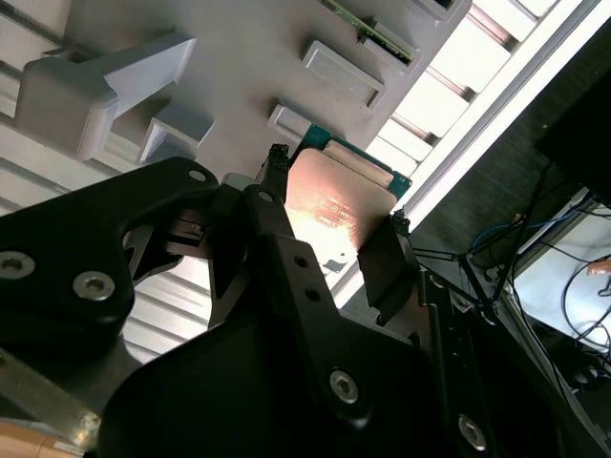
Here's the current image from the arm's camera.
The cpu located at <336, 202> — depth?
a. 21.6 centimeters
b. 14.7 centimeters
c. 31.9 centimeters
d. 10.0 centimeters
b
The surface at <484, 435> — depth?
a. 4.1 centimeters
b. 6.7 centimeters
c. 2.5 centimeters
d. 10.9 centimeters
b
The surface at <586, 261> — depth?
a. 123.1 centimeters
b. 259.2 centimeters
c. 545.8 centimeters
a
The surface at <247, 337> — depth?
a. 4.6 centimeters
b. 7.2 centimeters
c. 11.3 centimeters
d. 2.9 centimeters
b
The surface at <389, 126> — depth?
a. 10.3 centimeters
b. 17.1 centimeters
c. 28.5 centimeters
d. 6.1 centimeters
c
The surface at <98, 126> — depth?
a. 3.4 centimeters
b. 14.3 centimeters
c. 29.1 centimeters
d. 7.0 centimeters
b
